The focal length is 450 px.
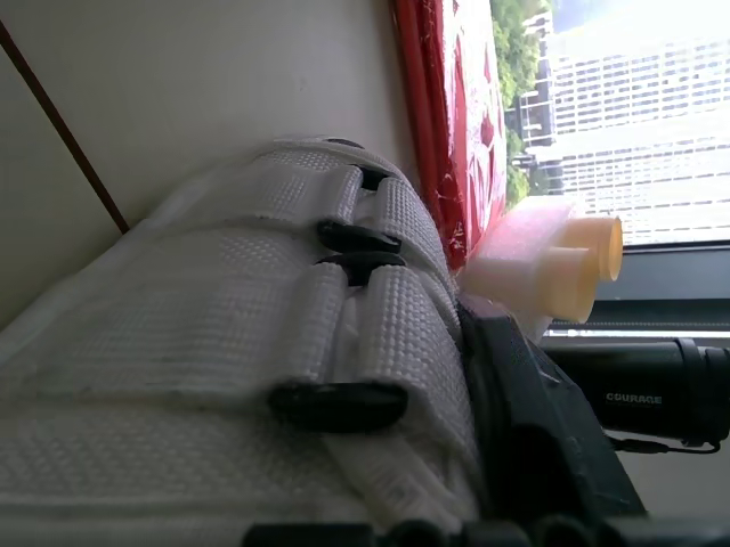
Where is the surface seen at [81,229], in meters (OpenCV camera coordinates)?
(-0.074, -0.012, 0.115)

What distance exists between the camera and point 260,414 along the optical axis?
64 mm

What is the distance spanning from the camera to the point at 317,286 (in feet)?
0.227

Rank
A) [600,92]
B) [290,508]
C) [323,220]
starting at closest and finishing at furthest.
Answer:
1. [290,508]
2. [323,220]
3. [600,92]

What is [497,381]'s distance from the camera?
0.206 ft

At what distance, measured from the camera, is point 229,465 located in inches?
2.51

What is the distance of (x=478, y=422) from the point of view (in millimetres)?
62

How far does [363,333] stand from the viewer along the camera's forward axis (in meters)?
0.063

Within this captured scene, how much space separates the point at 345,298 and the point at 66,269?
0.084m

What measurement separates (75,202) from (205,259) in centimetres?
6.0

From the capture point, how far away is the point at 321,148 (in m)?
0.125

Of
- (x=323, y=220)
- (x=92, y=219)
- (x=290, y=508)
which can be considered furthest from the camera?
(x=92, y=219)

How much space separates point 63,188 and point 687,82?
1115mm

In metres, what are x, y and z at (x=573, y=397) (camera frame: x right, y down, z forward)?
(0.031, 0.019, 0.067)

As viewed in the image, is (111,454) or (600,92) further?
(600,92)

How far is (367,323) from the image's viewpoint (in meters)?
0.064

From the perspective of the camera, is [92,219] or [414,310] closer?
[414,310]

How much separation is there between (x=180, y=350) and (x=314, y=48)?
189 millimetres

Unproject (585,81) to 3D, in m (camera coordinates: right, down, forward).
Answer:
(0.464, -0.409, 0.937)

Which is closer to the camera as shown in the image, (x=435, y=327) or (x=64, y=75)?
(x=435, y=327)

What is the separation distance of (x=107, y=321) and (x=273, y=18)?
15.7 cm

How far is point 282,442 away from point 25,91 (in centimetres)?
10.3

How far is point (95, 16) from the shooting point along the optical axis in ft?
0.366
